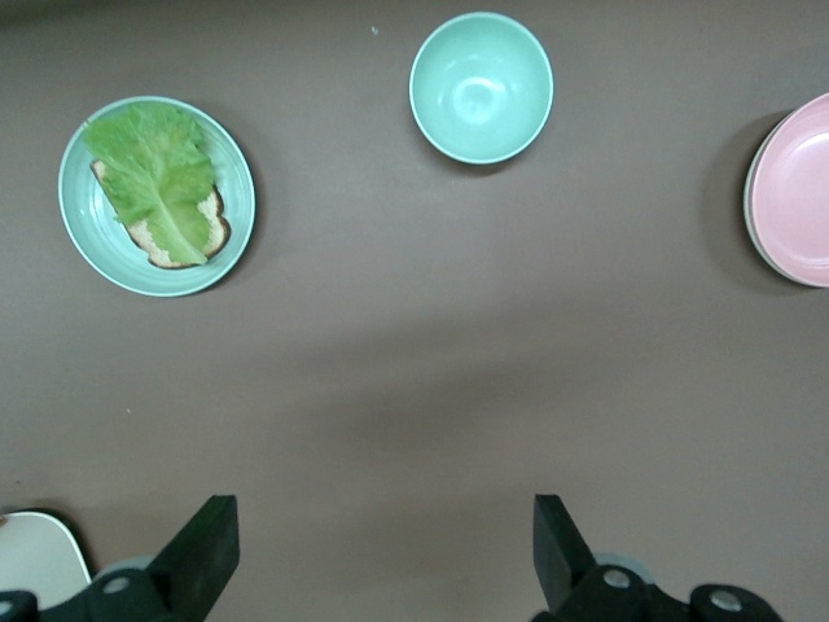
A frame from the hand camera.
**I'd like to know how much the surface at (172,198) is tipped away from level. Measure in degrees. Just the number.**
23

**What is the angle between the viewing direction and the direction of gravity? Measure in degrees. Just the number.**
8

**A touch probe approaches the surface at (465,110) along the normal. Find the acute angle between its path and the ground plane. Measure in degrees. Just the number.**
84

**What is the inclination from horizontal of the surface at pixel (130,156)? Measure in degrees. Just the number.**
1

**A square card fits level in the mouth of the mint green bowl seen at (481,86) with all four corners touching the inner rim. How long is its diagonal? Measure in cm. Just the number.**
12.6

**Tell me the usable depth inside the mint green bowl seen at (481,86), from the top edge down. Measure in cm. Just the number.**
4.0

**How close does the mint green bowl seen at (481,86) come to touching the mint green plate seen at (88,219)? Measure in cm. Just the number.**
17.7

